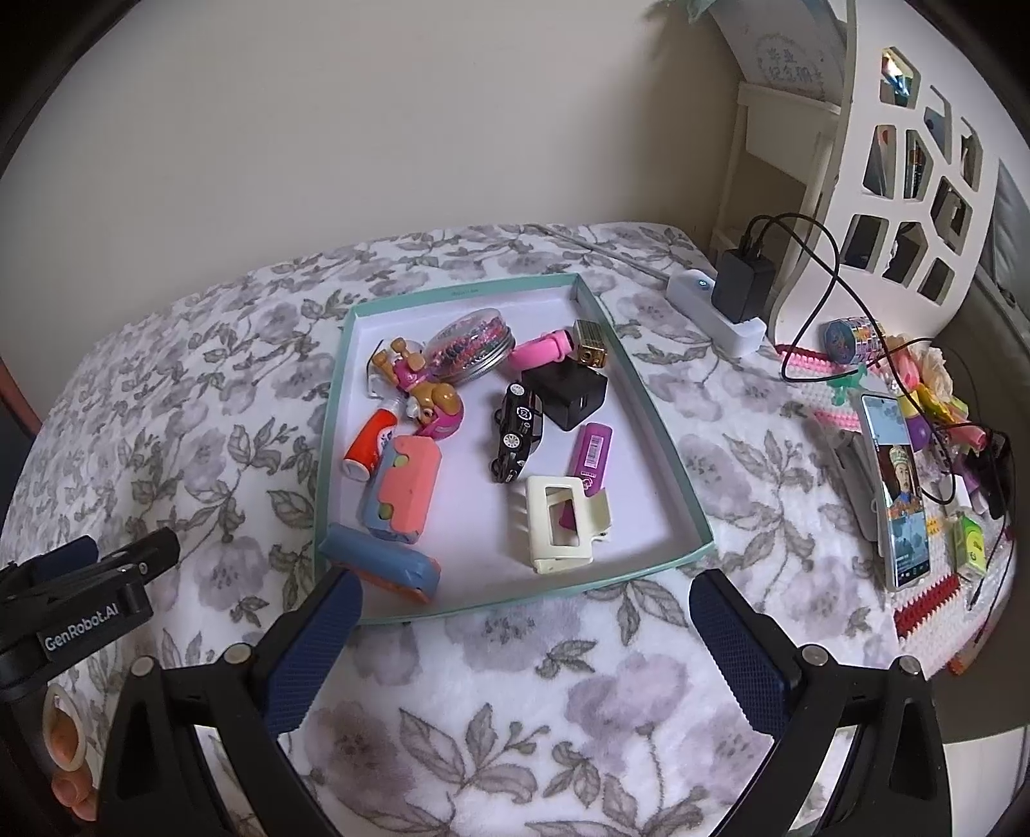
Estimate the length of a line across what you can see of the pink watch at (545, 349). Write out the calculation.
Actual size ≈ 4.7 cm
Opposite edges: (510, 362), (570, 340)
Apparent size = √((570 − 510)² + (362 − 340)²) = 64 px
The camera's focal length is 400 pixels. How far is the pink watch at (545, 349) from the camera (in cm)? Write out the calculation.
Distance from the camera = focal length × actual size ÷ apparent size = 400 × 4.7 ÷ 64 = 29.4 cm
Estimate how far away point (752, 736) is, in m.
0.161
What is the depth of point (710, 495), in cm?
25.9
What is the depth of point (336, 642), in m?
0.085
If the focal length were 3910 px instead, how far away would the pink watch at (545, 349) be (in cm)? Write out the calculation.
Distance from the camera = focal length × actual size ÷ apparent size = 3910 × 4.7 ÷ 64 = 287.1 cm
